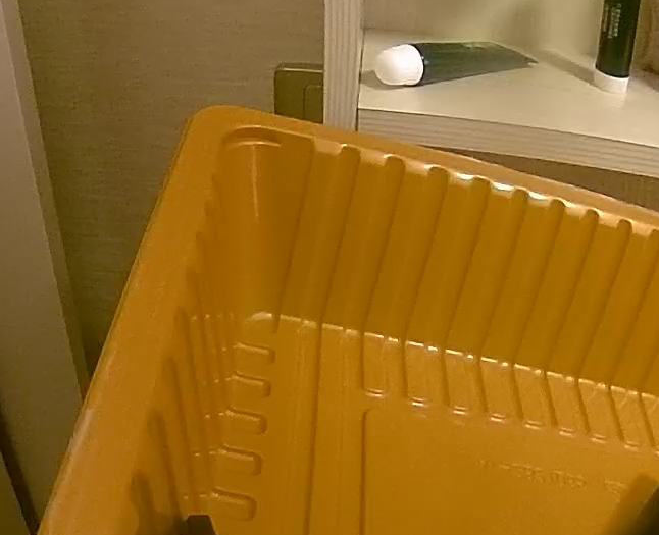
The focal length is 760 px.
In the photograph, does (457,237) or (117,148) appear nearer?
(457,237)

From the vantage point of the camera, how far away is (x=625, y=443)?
260 mm

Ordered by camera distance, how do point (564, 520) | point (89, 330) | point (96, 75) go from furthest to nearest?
point (89, 330) > point (96, 75) > point (564, 520)

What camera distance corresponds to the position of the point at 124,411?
4.78 inches

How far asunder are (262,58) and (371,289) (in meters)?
0.159

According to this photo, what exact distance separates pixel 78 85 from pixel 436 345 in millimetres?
231

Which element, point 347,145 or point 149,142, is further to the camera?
point 149,142

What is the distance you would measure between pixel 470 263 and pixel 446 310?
0.065 feet

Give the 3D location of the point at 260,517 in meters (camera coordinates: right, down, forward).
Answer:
(-0.017, 0.067, 0.197)

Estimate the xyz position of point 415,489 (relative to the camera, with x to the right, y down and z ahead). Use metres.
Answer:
(0.027, 0.065, 0.221)

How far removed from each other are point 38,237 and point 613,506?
0.317 meters

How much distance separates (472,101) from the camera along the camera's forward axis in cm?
28.5

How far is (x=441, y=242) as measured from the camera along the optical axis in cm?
25.6

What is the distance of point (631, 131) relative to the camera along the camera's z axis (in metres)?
0.279

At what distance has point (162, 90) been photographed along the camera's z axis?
1.242 feet

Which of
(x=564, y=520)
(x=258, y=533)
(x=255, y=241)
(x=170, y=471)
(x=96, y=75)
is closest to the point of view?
(x=170, y=471)

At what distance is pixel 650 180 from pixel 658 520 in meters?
0.210

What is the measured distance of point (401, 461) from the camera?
228mm

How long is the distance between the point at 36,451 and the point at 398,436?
355mm

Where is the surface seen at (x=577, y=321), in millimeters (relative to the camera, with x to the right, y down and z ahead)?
(93, 18, 271)

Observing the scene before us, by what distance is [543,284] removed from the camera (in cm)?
26.4

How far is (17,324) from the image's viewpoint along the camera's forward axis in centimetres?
42.9

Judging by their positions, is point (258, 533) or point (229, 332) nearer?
point (258, 533)
